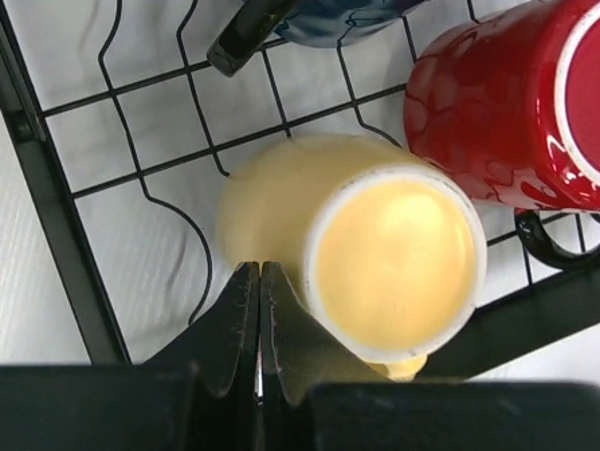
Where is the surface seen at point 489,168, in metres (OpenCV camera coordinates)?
(0.074, -0.022, 0.211)

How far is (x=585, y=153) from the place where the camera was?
0.183 meters

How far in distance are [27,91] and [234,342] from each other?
7.09 inches

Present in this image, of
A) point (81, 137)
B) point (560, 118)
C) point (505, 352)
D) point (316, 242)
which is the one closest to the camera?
point (316, 242)

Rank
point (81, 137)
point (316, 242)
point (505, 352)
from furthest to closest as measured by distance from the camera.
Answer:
point (505, 352)
point (81, 137)
point (316, 242)

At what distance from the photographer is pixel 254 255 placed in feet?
0.579

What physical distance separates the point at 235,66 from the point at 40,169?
0.091m

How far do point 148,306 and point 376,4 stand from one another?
16.4cm

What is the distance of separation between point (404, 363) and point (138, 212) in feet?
0.461

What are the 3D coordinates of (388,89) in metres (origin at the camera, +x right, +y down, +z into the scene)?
(0.043, -0.067, 0.260)

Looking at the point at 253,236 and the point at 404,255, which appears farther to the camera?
the point at 253,236

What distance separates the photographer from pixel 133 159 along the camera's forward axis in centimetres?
23.5

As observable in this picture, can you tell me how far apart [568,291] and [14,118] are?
10.76 inches

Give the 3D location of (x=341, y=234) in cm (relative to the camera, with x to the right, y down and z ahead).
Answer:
(1.1, 0.2, 14.4)

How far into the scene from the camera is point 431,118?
23.2cm

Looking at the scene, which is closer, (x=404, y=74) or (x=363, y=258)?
(x=363, y=258)

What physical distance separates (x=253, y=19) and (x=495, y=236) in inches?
7.09

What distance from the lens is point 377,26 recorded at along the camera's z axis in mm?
213

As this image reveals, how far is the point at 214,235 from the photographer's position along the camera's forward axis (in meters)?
0.250

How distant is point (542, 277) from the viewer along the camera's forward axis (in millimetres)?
293

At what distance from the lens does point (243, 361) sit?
3.17 inches

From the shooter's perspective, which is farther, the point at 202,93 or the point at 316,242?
the point at 202,93

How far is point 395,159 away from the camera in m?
0.153
